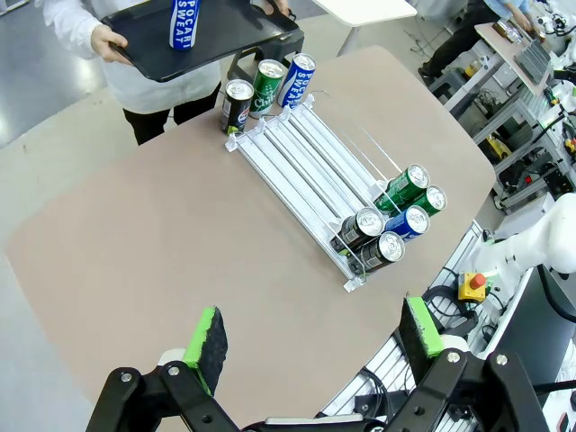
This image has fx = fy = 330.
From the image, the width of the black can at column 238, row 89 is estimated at five centimetres.
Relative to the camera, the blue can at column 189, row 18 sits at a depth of fifty centimetres.
